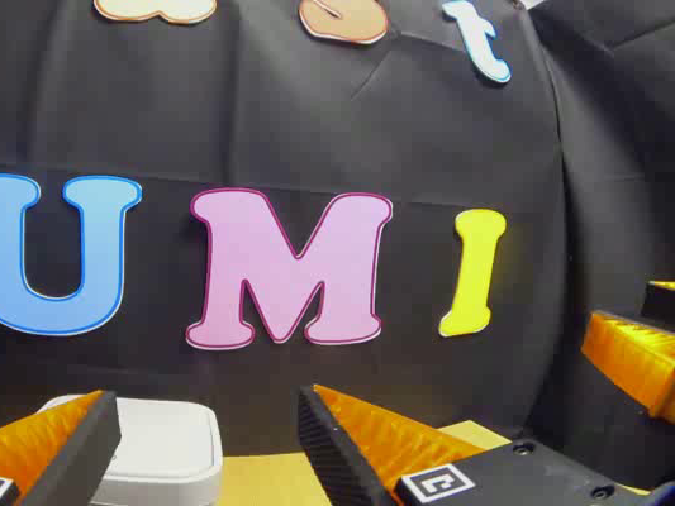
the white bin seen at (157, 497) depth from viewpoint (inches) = 10
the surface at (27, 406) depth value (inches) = 22
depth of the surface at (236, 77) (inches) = 24
